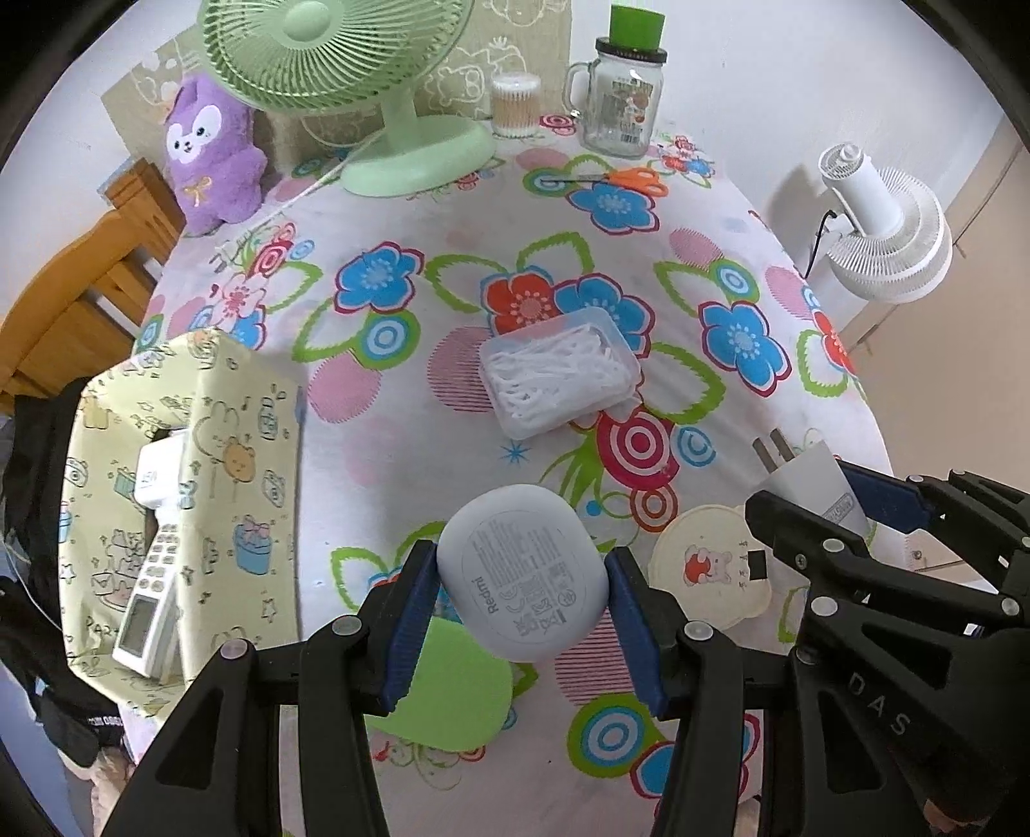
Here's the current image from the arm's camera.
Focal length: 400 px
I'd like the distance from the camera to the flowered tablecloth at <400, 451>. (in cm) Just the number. 23.1
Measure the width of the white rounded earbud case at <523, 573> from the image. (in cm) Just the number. 4.4
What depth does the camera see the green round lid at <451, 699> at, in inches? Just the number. 6.8
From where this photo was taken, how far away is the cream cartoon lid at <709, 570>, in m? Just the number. 0.199
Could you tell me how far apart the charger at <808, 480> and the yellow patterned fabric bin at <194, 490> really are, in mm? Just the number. 244
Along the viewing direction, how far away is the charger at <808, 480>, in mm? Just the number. 119
